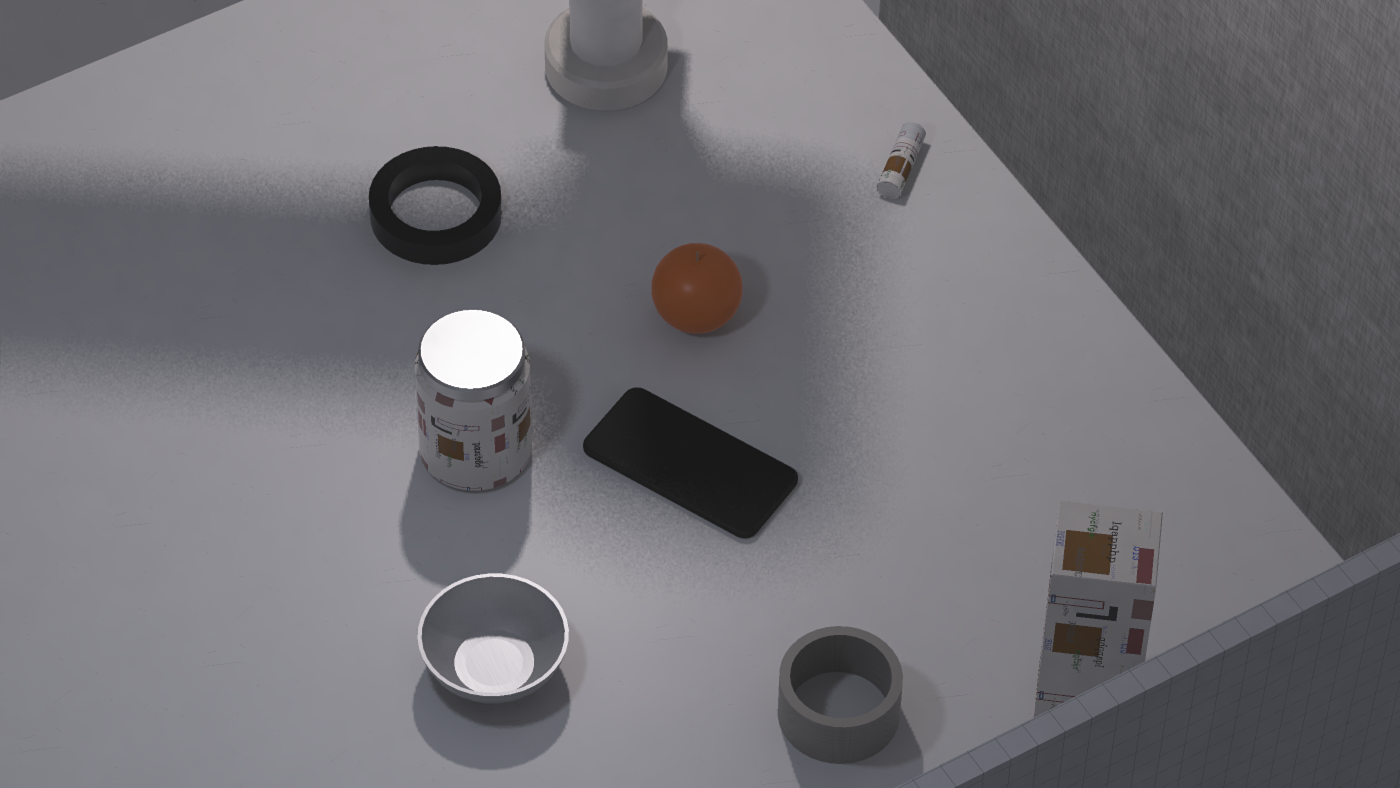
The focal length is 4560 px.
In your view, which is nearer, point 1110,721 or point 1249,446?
point 1110,721

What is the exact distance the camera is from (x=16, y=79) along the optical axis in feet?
15.69

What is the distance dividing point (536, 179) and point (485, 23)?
0.599 ft

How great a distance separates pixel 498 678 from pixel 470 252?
424mm

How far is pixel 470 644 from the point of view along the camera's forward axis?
11.347 ft

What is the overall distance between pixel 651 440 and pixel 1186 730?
619 millimetres

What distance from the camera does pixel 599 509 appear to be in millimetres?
3546

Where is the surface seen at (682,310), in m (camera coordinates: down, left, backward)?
(-0.066, 0.014, -3.615)

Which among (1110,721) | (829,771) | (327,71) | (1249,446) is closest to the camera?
(1110,721)

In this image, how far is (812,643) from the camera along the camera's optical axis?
341.3 cm

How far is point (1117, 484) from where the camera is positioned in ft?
11.71

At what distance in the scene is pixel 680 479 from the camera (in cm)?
355.5

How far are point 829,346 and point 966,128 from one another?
265mm

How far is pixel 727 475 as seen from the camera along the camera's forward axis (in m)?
3.56

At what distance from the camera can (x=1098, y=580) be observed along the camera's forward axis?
10.674ft

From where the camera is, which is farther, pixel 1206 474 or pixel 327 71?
pixel 327 71

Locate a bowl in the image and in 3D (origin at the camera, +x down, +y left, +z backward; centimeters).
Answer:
(493,637), at (18.5, 15.7, -346.3)

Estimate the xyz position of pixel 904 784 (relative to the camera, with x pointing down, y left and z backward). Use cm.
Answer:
(25.7, -13.5, -299.9)
